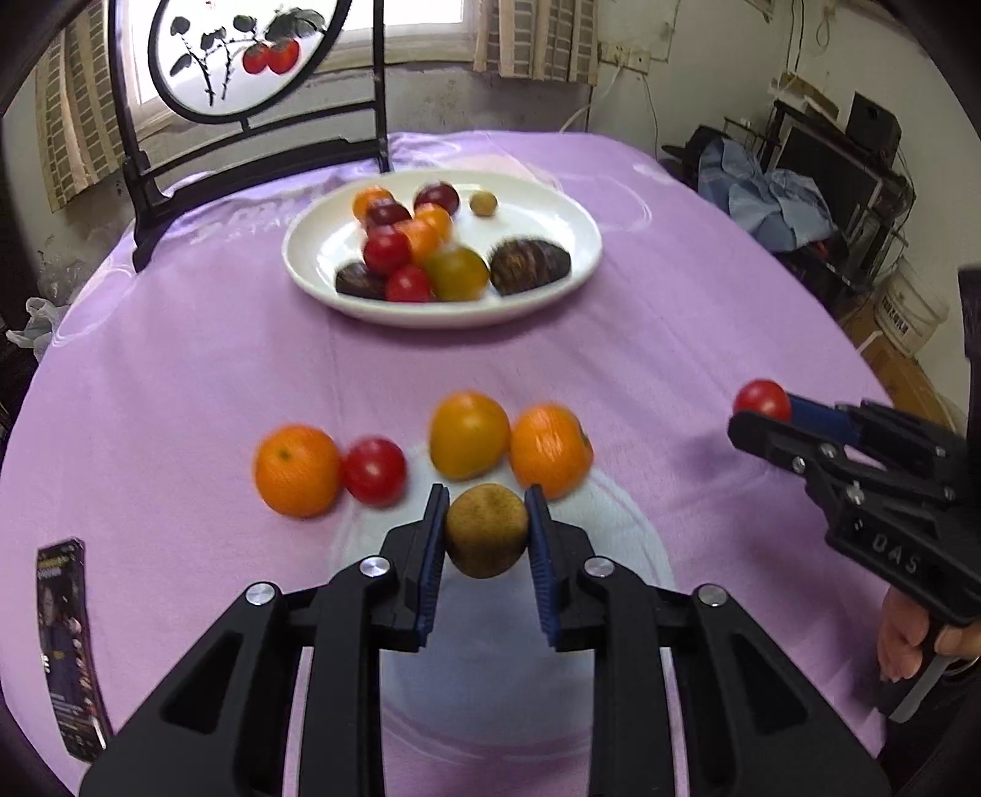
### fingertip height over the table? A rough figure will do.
approx. 4 centimeters

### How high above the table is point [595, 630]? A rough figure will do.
approx. 9 centimeters

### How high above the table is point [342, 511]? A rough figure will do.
approx. 0 centimeters

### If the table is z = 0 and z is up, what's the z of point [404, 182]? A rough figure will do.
approx. 2 centimeters

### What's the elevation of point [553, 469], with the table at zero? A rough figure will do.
approx. 3 centimeters

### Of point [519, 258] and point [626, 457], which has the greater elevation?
point [519, 258]

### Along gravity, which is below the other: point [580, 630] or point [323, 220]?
point [323, 220]

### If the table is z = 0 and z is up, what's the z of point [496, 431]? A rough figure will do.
approx. 3 centimeters

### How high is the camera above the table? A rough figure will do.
approx. 17 centimeters

